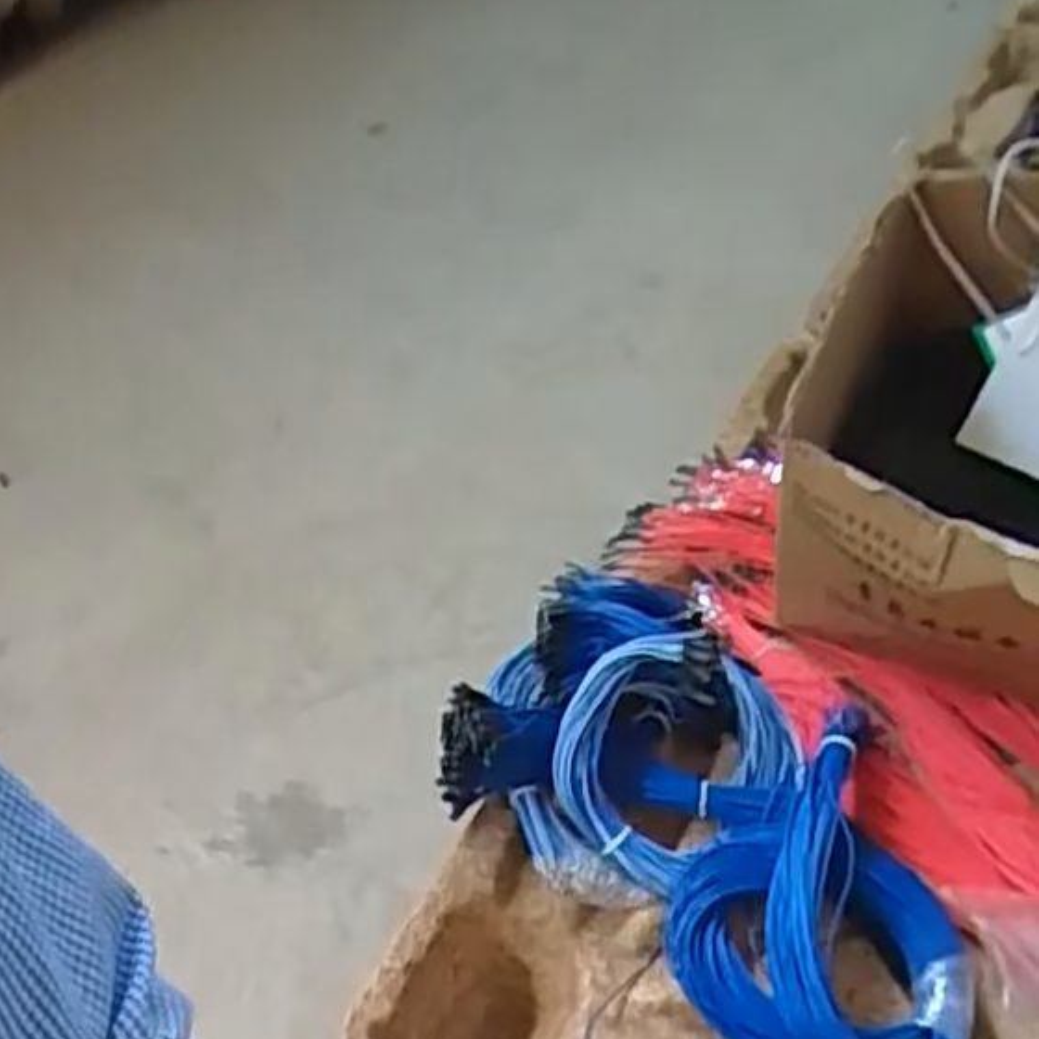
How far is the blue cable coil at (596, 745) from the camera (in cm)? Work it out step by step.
Endpoints: (451, 816), (684, 595)
Physical size ≈ 28.1 cm
Size in the image = sqrt((684 - 451)^2 + (816 - 595)^2) = 321 px
Focal length ≈ 1230 px
Distance from the camera = focal length * physical size / size in the image = 1230 * 28.1 / 321 = 107.7 cm
